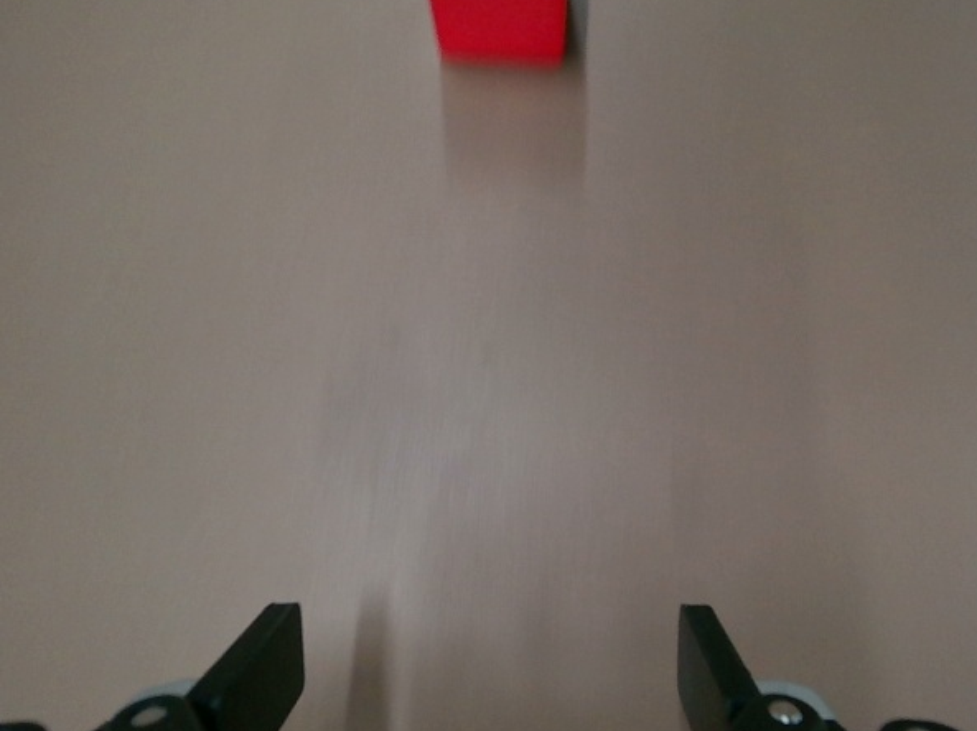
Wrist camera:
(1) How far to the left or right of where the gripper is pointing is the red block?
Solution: Left: 0.5 cm.
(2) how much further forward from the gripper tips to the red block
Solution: 8.5 cm.
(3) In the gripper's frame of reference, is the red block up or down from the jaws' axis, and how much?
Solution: Up: 18.8 cm.
